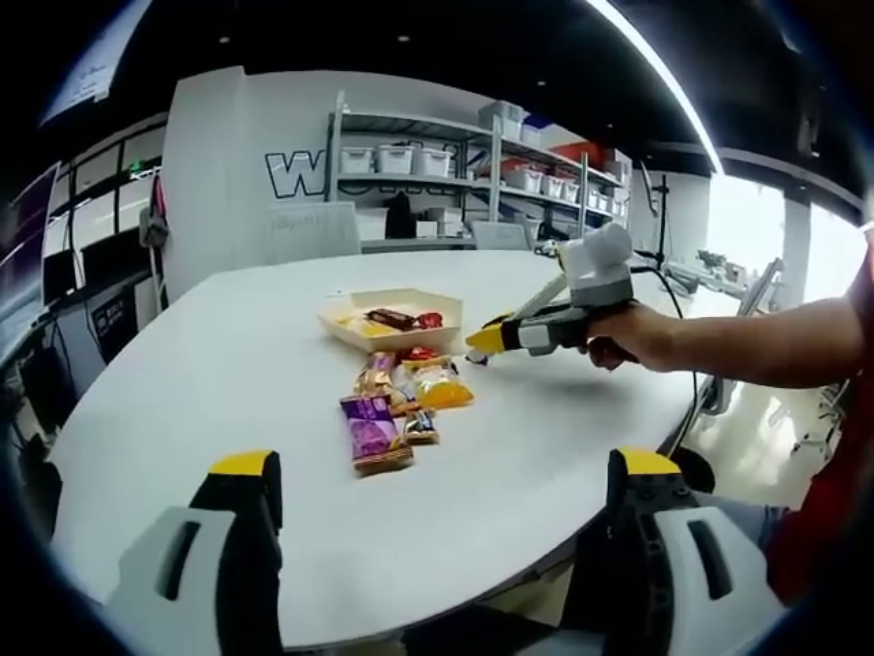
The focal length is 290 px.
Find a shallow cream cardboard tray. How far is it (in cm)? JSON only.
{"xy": [411, 301], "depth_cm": 50.7}
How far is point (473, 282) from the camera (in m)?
0.740
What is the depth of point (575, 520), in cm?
14.1
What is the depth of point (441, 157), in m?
2.204
